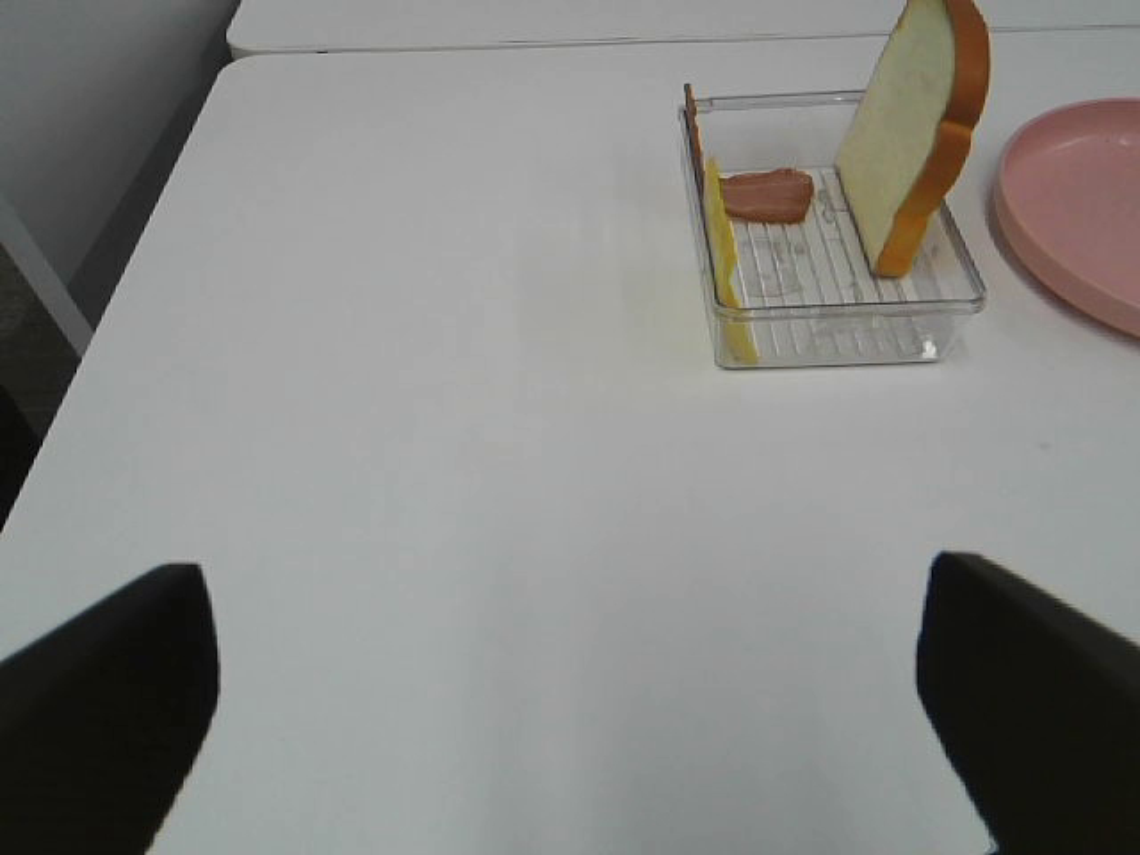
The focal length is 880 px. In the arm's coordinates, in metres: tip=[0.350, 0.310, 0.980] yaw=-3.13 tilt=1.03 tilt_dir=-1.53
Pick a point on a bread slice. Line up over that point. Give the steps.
Bread slice: pixel (903, 150)
Where the gripper would land: below the image
Error right in the image: about 0.179 m
Error up in the image: about 0.347 m
Image right, in the arm's axes = (cos(yaw), sin(yaw)) = (cos(-3.13), sin(-3.13)) = (-1.000, -0.012)
Image up, in the arm's axes = (-sin(yaw), cos(yaw)) = (0.012, -1.000)
Move = error right * image right + error up * image up = 0.179 * (-1.000, -0.012) + 0.347 * (0.012, -1.000) = (-0.175, -0.349) m
Goal = tip + move = (0.350, 0.310) + (-0.175, -0.349) = (0.175, -0.039) m
Length of the move = sqrt((-0.175)^2 + (-0.349)^2) = 0.390 m
Lined up already (within 0.02 m)? 0.390 >= 0.02, so no
